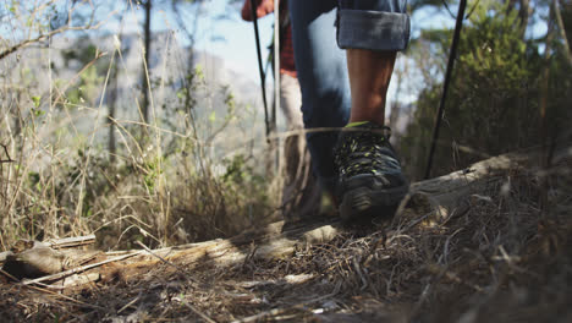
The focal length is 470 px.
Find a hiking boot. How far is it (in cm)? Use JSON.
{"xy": [368, 173], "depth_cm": 78.4}
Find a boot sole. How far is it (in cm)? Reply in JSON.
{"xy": [370, 203], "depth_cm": 74.6}
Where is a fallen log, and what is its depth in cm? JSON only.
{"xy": [322, 233], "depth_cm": 78.6}
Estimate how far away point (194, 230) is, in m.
1.078
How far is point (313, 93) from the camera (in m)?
0.952
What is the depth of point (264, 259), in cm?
76.0
